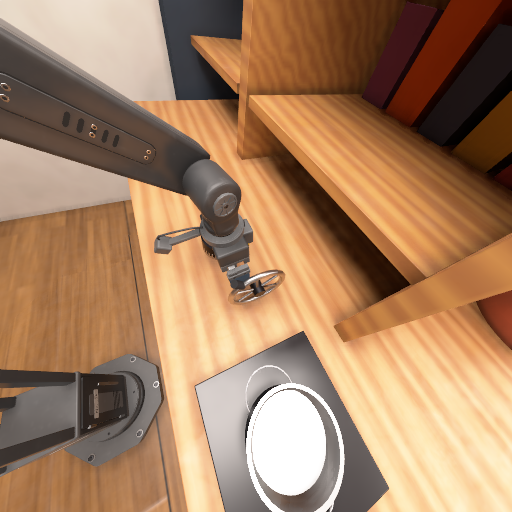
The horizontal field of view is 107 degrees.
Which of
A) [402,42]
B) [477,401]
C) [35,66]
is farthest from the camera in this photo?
[402,42]

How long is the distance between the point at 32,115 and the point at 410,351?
67.9 cm

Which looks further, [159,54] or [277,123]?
[159,54]

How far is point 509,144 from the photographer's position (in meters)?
0.449

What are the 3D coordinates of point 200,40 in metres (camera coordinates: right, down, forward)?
(-0.255, -0.991, 0.870)

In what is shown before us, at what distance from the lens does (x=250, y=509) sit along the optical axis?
10.64 inches

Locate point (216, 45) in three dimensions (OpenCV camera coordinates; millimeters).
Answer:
(-179, -955, 859)

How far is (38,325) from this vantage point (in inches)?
40.08

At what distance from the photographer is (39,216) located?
138.6 cm

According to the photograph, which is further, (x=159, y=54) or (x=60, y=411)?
(x=159, y=54)

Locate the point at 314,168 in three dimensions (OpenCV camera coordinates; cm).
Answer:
(13.2, -19.7, 42.6)

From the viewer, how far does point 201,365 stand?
37.2cm

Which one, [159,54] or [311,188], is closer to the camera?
[311,188]

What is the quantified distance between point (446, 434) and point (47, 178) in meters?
2.117

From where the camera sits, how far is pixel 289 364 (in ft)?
1.236

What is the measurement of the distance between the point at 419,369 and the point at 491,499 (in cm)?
19.3

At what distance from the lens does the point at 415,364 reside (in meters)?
0.426

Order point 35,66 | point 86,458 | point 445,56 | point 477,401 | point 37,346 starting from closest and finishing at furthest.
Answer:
point 35,66
point 477,401
point 445,56
point 86,458
point 37,346

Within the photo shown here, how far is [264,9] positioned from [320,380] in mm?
865

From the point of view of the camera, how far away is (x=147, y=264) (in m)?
0.473

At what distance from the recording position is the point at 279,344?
0.395 metres

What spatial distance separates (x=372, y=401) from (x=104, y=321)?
1.292 meters

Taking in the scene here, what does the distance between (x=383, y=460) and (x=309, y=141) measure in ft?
2.175
